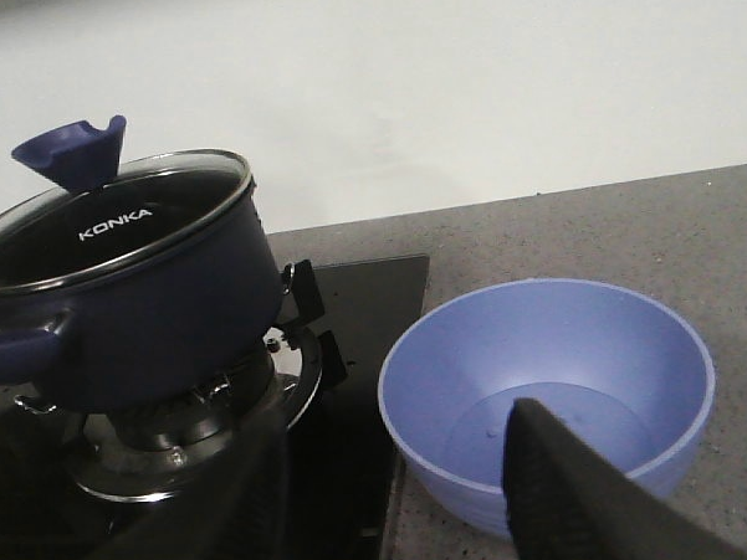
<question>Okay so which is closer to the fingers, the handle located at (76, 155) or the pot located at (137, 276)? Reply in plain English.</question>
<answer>My pick is the pot.</answer>
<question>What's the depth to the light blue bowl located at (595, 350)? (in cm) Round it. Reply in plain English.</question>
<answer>35 cm.</answer>
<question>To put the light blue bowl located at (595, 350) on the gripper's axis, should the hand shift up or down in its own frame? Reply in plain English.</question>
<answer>You'd move down.</answer>
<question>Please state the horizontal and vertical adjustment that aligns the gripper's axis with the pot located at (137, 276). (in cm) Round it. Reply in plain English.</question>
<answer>Move the gripper 13 cm left and 3 cm down.</answer>
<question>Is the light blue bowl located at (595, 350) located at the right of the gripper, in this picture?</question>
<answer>Yes</answer>
